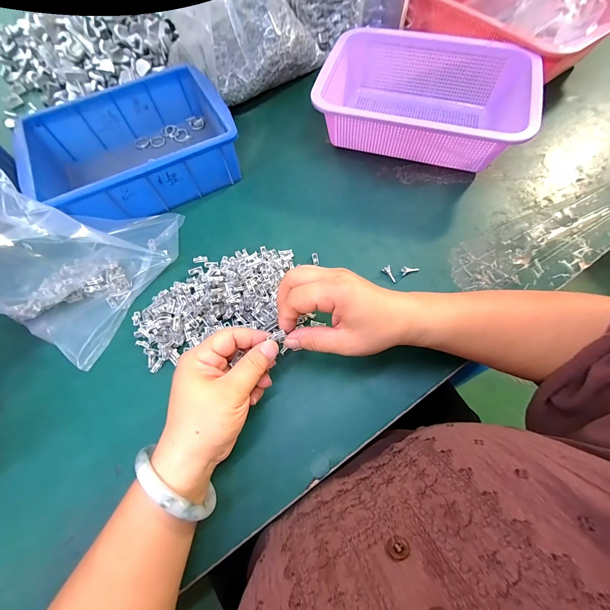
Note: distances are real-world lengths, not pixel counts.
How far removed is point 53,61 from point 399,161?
0.595 m

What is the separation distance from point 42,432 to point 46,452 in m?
0.020

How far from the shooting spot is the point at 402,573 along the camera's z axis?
0.163m

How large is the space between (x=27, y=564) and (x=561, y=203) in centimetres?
66.1

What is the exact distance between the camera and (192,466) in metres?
0.188

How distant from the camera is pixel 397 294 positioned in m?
0.240

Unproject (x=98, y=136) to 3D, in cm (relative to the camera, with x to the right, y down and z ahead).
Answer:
(-29.7, -24.4, 40.5)

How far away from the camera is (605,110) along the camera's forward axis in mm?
414

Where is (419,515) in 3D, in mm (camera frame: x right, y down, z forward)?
(76, 140, 186)

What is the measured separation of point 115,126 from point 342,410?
49.2 cm

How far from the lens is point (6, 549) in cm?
23.7

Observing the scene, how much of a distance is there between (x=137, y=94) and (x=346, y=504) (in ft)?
1.792

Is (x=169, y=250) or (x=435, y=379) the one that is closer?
(x=435, y=379)

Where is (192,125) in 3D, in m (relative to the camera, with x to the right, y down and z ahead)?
(-0.175, -0.277, 0.434)

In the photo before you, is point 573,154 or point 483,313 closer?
point 483,313

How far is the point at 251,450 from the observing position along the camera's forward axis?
10.07 inches

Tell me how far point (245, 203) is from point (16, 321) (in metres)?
0.294

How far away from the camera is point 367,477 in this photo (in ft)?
0.761

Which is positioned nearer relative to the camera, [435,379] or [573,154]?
[435,379]

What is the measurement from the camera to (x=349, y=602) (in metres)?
0.158

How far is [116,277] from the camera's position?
334 mm

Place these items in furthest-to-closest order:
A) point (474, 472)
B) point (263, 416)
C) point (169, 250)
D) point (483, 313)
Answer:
point (169, 250) → point (263, 416) → point (483, 313) → point (474, 472)

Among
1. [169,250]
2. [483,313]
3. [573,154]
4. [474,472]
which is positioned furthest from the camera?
[573,154]
